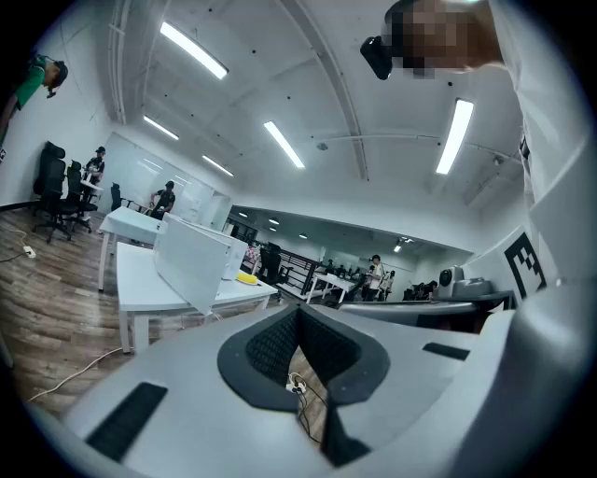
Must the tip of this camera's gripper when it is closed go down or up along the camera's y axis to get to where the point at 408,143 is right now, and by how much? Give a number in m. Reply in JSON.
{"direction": "up", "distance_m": 1.747}

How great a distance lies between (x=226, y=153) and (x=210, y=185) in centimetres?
143.0

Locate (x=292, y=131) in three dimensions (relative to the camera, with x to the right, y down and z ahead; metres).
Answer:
(-0.119, -2.469, 2.871)

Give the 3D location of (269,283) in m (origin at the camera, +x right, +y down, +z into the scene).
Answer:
(-0.555, 0.930, 2.646)

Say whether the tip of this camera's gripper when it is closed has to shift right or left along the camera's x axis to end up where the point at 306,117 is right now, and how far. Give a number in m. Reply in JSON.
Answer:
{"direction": "right", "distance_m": 0.174}

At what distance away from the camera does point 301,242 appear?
5.577 m

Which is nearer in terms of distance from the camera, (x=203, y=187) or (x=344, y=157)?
(x=344, y=157)

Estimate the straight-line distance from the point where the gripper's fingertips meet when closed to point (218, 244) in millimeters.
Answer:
382

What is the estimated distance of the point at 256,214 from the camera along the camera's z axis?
599.4 centimetres

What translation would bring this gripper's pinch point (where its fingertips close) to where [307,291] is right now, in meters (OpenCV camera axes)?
(0.268, 1.516, 3.676)

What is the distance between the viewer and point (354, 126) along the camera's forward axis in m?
2.020

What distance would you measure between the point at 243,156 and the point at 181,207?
2.937 m

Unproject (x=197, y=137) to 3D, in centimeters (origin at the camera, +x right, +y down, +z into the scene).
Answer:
(-352.7, -346.4, 373.7)

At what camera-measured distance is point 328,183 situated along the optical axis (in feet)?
12.407

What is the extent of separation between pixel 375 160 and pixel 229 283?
3434 mm

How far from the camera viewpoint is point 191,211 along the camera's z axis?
4579mm

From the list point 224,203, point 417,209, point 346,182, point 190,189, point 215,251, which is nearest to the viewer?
point 215,251

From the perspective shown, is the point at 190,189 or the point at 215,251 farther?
the point at 190,189

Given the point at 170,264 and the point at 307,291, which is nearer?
the point at 170,264

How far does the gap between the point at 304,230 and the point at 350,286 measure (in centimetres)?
304.3

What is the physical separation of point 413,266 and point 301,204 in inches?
187.91

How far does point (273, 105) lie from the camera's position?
2.295 meters

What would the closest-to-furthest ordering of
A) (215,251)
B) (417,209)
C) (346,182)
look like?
(215,251), (417,209), (346,182)

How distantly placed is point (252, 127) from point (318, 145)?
7.542 feet

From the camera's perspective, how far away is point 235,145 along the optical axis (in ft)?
13.362

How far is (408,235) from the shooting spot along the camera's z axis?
269.8cm

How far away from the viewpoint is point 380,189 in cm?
309.9
